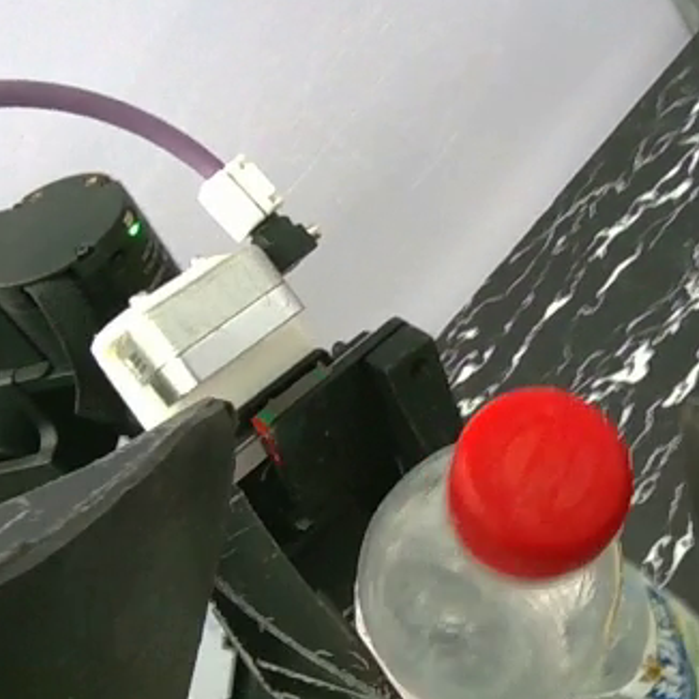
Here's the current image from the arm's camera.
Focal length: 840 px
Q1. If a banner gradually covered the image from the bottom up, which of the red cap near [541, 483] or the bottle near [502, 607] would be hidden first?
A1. the bottle

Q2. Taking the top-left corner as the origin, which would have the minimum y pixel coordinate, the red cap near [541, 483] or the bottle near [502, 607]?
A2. the red cap

